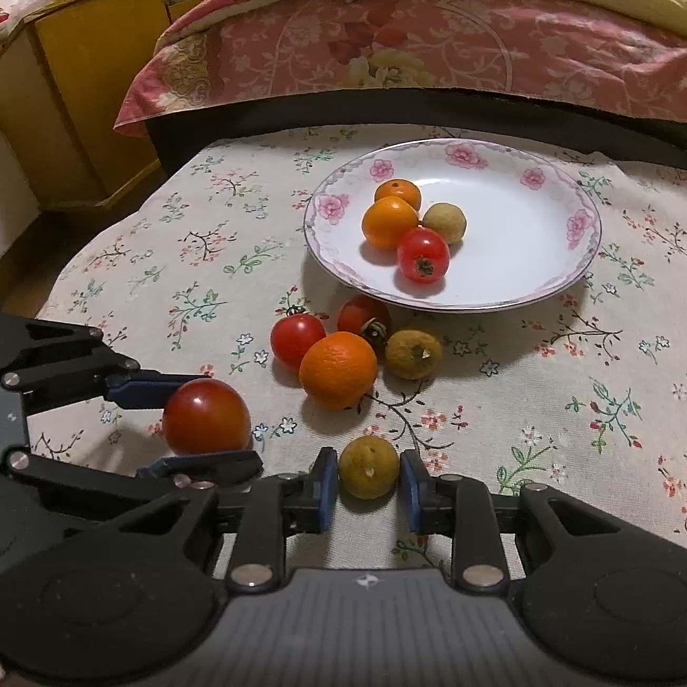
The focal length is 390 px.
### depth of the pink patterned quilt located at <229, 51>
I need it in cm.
32.6

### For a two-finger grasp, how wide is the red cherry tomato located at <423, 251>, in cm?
2.8

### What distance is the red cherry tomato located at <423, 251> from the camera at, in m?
0.200

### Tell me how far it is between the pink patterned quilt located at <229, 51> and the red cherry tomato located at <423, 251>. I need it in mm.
379

